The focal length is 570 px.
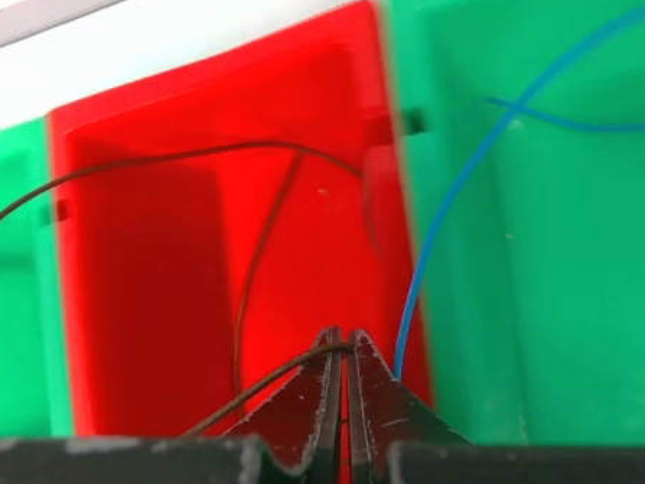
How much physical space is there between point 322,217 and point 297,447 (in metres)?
0.161

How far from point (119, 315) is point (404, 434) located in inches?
5.57

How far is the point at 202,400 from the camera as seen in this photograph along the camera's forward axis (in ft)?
0.728

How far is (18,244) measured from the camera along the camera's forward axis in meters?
0.294

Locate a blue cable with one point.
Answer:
[562,61]

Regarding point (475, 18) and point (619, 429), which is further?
point (619, 429)

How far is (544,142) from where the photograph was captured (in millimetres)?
191

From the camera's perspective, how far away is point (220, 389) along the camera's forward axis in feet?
0.763

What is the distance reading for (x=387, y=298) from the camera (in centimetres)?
13.7

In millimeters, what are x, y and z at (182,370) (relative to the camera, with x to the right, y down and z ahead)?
(-53, 49, 215)

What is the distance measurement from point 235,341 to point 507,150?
5.27 inches

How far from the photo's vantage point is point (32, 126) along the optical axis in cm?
20.0

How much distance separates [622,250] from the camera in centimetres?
17.8

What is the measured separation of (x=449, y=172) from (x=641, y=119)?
90 millimetres

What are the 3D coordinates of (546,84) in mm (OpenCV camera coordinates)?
(73, -52, 184)

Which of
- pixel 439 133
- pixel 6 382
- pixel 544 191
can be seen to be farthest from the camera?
pixel 6 382

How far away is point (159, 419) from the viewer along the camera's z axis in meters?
0.201

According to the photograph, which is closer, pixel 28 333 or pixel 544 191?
pixel 544 191
